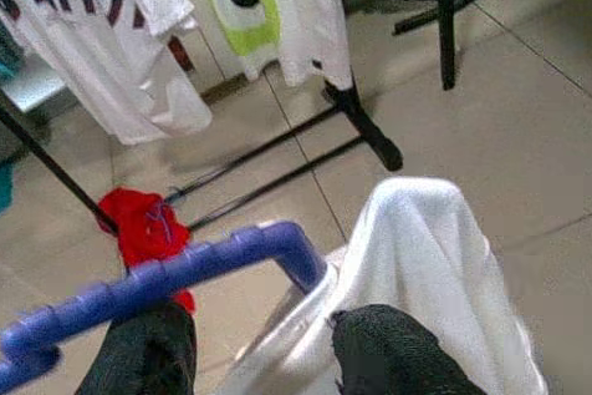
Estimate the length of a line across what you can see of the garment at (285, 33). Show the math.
Physical span ≈ 23.8 cm
Edge pixels: (224, 33), (346, 33)
Span in pixels = 346 - 224 = 122 px
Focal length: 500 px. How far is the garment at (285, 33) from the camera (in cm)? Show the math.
Distance from the camera = focal length × physical span / span in pixels = 500 × 23.8 / 122 = 97.5 cm
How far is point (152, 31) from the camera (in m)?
0.760
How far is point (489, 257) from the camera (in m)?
0.169
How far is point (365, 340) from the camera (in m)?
0.083
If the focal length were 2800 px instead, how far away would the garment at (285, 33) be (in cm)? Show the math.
Distance from the camera = focal length × physical span / span in pixels = 2800 × 23.8 / 122 = 546.2 cm
